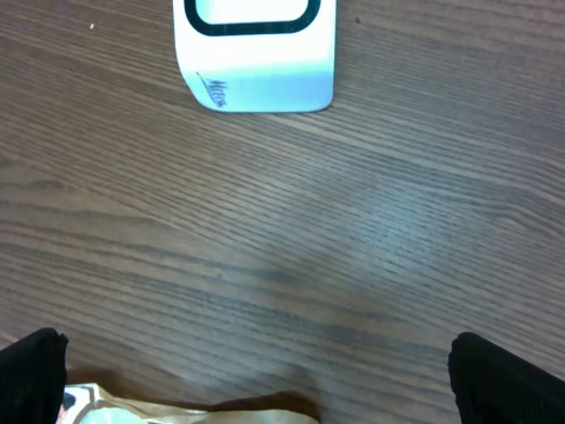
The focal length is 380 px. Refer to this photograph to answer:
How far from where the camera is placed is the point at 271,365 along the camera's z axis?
250 millimetres

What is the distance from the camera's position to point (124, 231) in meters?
0.269

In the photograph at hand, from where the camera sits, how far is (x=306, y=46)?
0.199 m

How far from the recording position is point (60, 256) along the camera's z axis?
27.4 cm

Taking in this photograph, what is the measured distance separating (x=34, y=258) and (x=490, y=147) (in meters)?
0.326

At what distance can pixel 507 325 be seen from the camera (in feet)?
0.770

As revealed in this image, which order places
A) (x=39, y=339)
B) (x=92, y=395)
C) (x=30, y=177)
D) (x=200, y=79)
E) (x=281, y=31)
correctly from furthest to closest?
1. (x=30, y=177)
2. (x=92, y=395)
3. (x=200, y=79)
4. (x=281, y=31)
5. (x=39, y=339)

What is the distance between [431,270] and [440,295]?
0.016 metres

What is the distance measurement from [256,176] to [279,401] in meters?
0.148

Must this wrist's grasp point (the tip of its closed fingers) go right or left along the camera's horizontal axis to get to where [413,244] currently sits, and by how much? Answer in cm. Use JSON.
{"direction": "right", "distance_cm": 8.7}

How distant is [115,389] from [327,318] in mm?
156

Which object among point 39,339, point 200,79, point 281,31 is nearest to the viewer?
point 39,339

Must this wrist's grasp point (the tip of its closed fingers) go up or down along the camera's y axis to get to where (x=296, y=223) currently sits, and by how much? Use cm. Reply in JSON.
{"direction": "up", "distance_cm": 2.7}

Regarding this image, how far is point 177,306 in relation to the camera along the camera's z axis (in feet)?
0.854

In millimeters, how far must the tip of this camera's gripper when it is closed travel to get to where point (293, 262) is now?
159

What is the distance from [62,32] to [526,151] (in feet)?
1.120

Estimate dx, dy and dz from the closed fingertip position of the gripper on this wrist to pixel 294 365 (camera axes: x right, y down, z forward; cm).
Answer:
(1.2, 6.5, 15.3)

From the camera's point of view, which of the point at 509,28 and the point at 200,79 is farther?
the point at 509,28

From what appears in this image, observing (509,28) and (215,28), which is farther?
(509,28)

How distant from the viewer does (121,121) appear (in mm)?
276

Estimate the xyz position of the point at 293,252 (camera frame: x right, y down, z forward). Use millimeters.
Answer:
(7, 27, 253)

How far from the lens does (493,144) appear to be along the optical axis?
244 millimetres

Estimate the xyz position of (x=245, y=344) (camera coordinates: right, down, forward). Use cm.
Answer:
(-2.5, 8.8, 25.3)

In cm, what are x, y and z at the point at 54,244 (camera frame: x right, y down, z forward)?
(-16.9, 2.4, 27.5)

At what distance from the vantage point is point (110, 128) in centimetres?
27.6

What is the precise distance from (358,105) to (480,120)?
77mm
